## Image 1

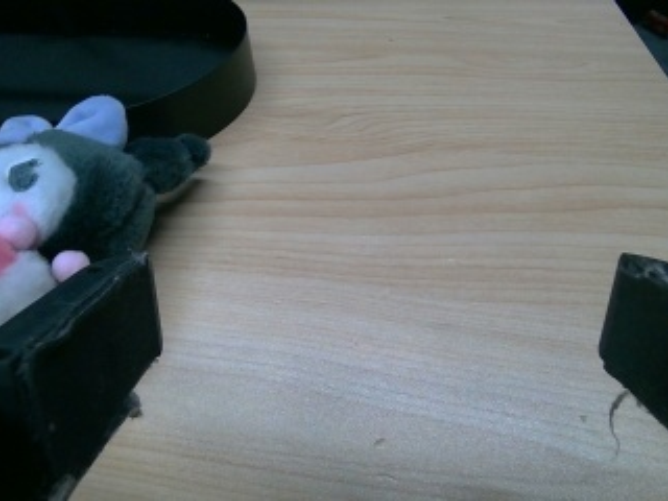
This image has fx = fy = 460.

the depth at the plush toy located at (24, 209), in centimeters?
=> 12.8cm
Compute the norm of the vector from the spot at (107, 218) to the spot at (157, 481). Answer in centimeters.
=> 7.7cm
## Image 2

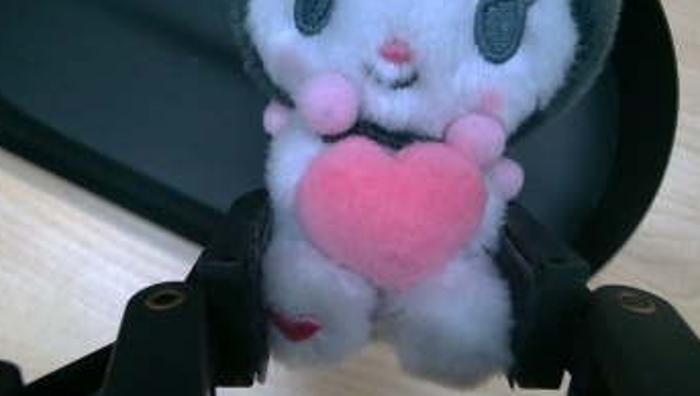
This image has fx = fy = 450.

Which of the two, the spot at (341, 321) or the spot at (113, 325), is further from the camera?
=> the spot at (113, 325)
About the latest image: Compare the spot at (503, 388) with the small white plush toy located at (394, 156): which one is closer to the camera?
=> the small white plush toy located at (394, 156)
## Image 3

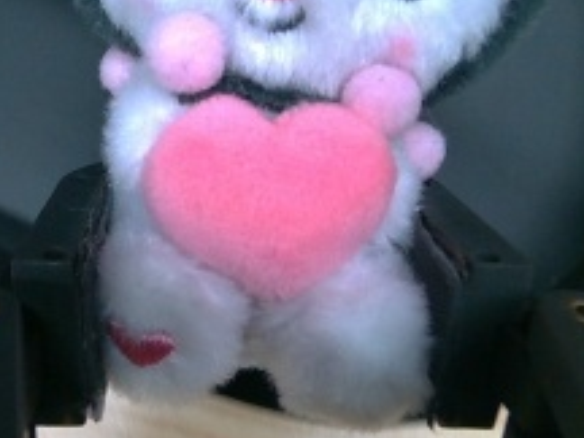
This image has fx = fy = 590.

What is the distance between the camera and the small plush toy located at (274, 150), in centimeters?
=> 6.2cm
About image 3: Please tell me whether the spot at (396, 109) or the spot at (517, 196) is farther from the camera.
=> the spot at (517, 196)
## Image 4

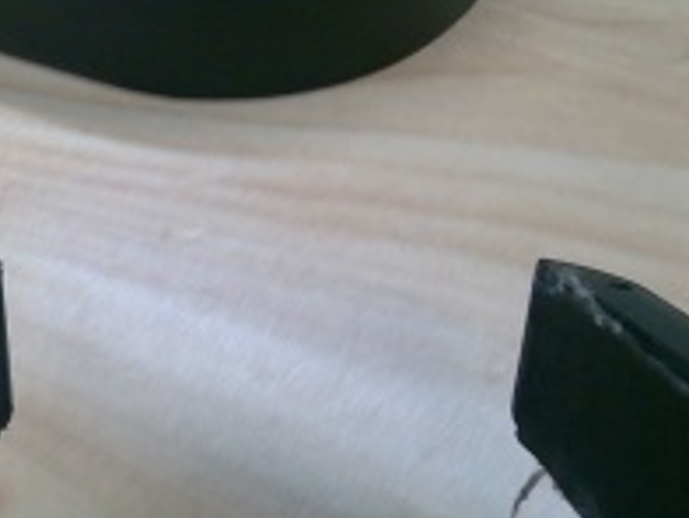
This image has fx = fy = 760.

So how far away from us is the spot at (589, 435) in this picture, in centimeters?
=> 8.9cm
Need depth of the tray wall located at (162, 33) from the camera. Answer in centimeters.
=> 15.9cm
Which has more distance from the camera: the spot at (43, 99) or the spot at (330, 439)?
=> the spot at (43, 99)
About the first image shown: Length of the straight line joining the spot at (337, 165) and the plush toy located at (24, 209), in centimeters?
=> 12.0cm
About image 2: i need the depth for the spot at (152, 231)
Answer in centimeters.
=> 17.1cm
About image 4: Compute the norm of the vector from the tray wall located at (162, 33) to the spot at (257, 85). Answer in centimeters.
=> 2.5cm
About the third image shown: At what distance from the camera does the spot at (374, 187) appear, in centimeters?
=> 6.6cm
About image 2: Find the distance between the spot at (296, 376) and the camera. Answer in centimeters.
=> 16.9cm
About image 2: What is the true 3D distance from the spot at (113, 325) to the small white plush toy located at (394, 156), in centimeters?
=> 15.5cm
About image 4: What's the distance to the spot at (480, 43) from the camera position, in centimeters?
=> 19.2cm
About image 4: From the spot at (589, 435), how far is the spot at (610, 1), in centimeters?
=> 14.6cm
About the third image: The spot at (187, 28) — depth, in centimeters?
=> 6.2cm
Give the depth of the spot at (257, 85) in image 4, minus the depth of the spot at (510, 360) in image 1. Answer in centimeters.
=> 3.6cm
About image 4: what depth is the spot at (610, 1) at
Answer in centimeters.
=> 20.4cm
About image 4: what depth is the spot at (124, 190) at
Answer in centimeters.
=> 15.9cm
